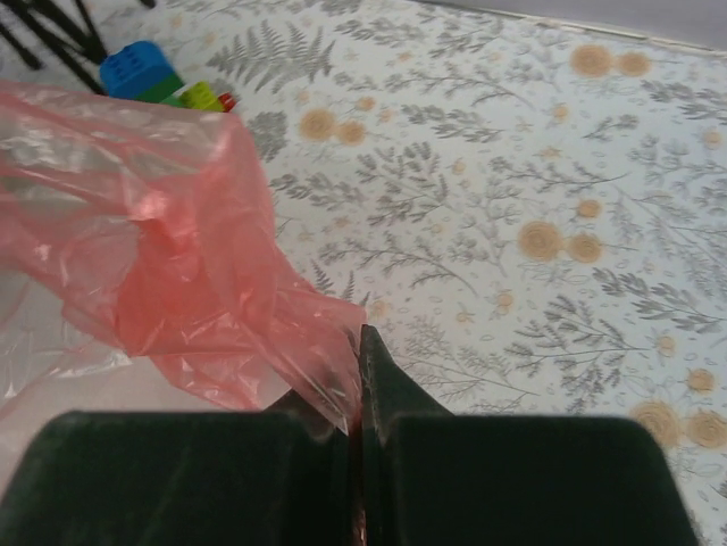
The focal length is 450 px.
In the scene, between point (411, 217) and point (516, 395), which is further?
point (411, 217)

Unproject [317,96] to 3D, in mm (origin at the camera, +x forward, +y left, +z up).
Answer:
(496, 52, 203)

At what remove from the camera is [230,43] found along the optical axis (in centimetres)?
53.4

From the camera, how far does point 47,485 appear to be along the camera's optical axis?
0.101 feet

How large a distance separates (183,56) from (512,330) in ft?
1.630

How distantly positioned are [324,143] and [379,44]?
13.4 centimetres

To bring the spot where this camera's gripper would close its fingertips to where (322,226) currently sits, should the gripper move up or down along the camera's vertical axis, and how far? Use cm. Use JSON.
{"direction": "up", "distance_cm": 7.1}

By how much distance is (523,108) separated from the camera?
1.488 feet

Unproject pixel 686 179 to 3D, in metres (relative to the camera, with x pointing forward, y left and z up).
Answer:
(0.411, -0.300, 0.092)

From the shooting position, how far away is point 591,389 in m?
0.382

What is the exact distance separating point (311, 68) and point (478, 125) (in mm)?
201

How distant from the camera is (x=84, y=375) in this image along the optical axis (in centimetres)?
30.6

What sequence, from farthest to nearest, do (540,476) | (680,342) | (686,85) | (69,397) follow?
(686,85)
(680,342)
(69,397)
(540,476)

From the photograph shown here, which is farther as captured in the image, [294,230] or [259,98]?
[259,98]

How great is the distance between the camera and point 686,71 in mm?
435

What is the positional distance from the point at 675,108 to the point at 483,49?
19.8 cm

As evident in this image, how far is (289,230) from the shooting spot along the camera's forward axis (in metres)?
0.463

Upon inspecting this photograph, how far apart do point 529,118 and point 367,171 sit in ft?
0.566

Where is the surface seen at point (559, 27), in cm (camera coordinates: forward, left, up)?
(46.9, -20.8, 26.6)

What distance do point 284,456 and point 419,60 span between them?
20.50 inches

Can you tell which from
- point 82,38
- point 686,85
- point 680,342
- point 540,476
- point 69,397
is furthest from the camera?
point 82,38

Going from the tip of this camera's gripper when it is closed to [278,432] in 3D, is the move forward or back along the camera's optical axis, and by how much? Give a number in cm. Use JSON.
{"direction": "back", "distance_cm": 11.4}

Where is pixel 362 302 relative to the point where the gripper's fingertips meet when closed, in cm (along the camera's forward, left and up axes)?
(28.3, 0.0, -0.4)

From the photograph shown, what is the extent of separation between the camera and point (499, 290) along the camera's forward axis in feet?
1.359

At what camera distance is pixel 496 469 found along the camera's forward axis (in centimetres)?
3.2

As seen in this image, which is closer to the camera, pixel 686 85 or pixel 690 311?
pixel 690 311

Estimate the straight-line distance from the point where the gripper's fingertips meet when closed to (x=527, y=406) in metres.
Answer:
0.293
